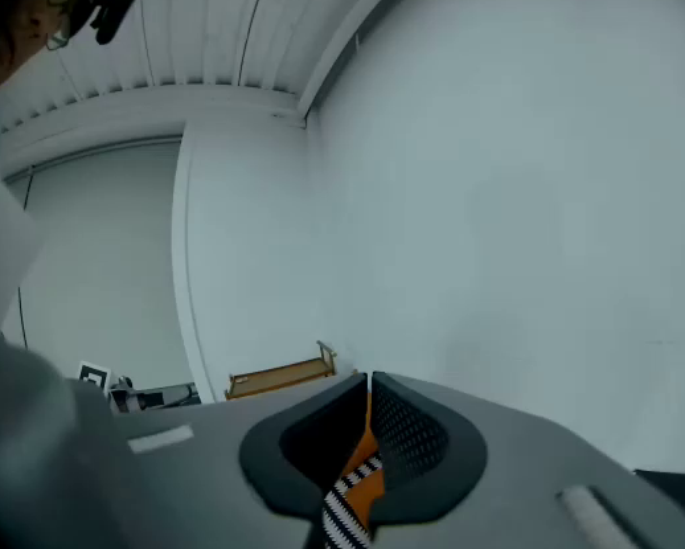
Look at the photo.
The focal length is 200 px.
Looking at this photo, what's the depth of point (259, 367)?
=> 137 cm
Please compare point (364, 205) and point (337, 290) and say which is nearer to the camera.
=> Point (364, 205)
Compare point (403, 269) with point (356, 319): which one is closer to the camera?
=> Point (403, 269)
